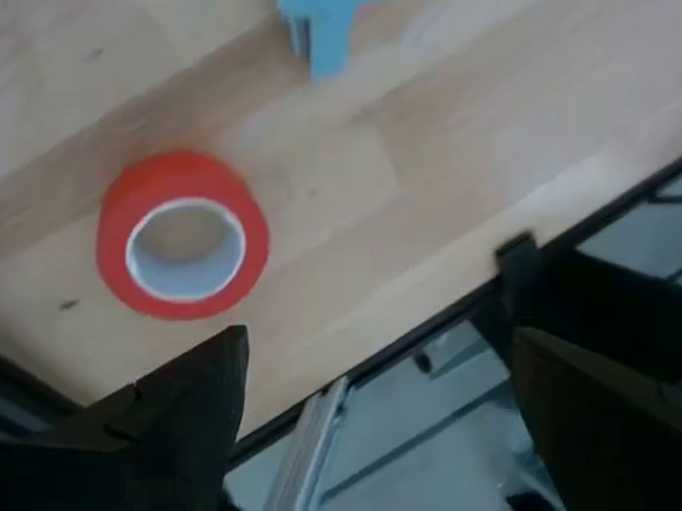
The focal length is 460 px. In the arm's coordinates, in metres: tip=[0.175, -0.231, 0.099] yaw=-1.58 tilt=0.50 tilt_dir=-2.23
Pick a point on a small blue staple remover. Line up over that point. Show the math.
Small blue staple remover: pixel (323, 36)
Where the gripper would land: (255, 167)
Error right in the image ≈ 0.024 m
Error up in the image ≈ 0.050 m
Image right, in the arm's axes = (cos(yaw), sin(yaw)) = (cos(-1.58), sin(-1.58)) = (-0.009, -1.000)
Image up, in the arm's axes = (-sin(yaw), cos(yaw)) = (1.000, -0.009)
Move = error right * image right + error up * image up = 0.024 * (-0.009, -1.000) + 0.050 * (1.000, -0.009) = (0.050, -0.024) m
Goal = tip + move = (0.175, -0.231) + (0.050, -0.024) = (0.225, -0.255) m
Distance to move = sqrt(0.050^2 + (-0.024)^2) = 0.055 m
Lined up before moving (within 0.02 m)? 0.055 >= 0.02, so no
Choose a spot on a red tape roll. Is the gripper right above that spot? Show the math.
Red tape roll: pixel (181, 234)
Where the gripper would land: (255, 167)
Error right in the image ≈ -0.035 m
Error up in the image ≈ -0.024 m
Image right, in the arm's axes = (cos(yaw), sin(yaw)) = (cos(-1.58), sin(-1.58)) = (-0.009, -1.000)
Image up, in the arm's axes = (-sin(yaw), cos(yaw)) = (1.000, -0.009)
Move = error right * image right + error up * image up = -0.035 * (-0.009, -1.000) + (-0.024) * (1.000, -0.009) = (-0.024, 0.035) m
Goal = tip + move = (0.175, -0.231) + (-0.024, 0.035) = (0.151, -0.196) m
Distance to move = sqrt((-0.024)^2 + 0.035^2) = 0.042 m
Lined up (within 0.02 m)? 0.042 >= 0.02, so no
